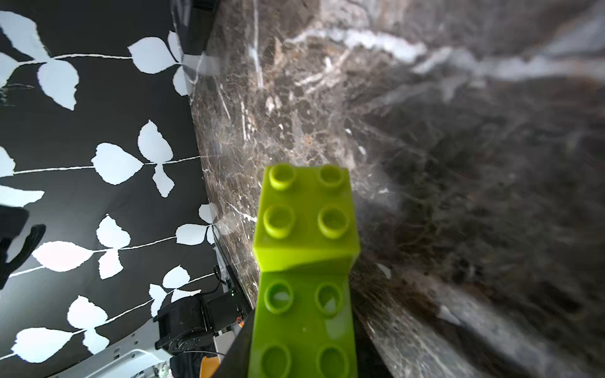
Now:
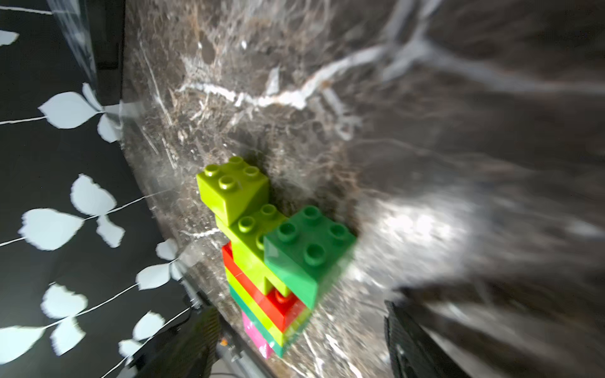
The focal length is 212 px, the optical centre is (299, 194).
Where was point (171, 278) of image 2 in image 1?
[205, 240]
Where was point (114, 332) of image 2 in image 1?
[148, 274]
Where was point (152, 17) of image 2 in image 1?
out of view
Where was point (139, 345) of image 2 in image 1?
[165, 292]
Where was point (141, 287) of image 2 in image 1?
[178, 241]
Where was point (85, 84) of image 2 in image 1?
[171, 32]
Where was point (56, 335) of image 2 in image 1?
[102, 261]
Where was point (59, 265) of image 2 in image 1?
[116, 200]
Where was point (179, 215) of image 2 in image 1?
[233, 188]
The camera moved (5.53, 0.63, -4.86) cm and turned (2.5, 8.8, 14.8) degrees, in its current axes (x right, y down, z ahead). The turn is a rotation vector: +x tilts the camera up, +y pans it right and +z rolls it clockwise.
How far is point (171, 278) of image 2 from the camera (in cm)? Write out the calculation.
Match in image 1: (205, 240)
Lens distortion: small
Without the rotation = (205, 240) rotated by (-2.5, -8.8, -14.8) degrees = (180, 283)
Shift in x = 180 - 171 = 9 px, too small to triangulate
Depth ~ 70.2 cm
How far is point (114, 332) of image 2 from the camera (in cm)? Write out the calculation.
Match in image 1: (148, 274)
Lens distortion: small, but non-square pixels can throw off triangulation
Depth ~ 61.3 cm
